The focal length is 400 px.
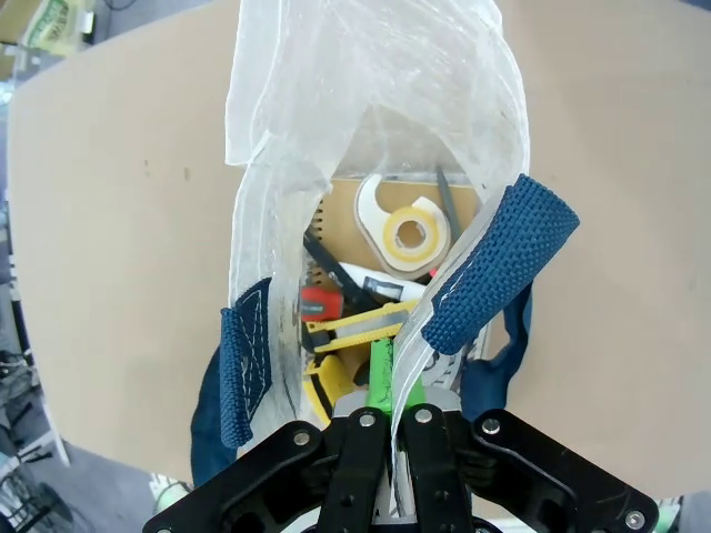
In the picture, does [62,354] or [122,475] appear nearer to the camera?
[62,354]

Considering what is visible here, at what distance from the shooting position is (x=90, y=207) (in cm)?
41.3

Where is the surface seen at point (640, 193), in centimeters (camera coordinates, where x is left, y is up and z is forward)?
(-27.4, 7.8, 32.6)

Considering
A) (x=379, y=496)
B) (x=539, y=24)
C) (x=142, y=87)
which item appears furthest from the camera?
(x=142, y=87)

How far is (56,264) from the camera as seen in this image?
0.43m

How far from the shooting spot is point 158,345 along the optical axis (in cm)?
42.4

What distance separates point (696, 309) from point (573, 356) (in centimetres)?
16.2

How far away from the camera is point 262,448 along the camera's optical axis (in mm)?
98

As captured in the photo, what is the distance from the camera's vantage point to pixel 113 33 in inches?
51.17

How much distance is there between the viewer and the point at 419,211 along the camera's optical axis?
1.032 feet

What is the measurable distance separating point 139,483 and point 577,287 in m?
2.07

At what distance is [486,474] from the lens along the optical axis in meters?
0.09

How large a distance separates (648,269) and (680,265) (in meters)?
0.04

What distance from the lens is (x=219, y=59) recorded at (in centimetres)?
36.5

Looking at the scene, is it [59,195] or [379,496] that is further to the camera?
[59,195]

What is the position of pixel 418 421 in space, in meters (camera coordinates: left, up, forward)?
(-0.015, -0.040, 0.104)

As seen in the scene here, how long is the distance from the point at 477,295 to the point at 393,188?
237 millimetres

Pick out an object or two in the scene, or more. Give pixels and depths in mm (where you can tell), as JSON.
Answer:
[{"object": "shopping bag", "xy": [367, 111]}, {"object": "tape roll", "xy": [410, 233], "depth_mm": 326}]
